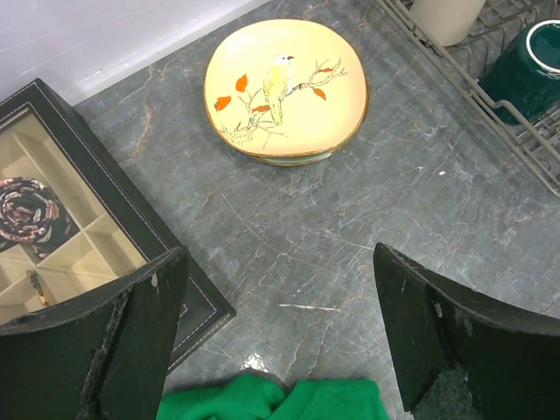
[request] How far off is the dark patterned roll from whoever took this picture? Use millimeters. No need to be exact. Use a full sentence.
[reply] The estimated depth of the dark patterned roll from the camera is 344 mm.
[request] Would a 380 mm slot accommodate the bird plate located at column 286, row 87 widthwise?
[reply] Yep.
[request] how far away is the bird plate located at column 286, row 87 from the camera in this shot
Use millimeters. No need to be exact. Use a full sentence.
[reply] The camera's distance to the bird plate located at column 286, row 87 comes out to 436 mm.
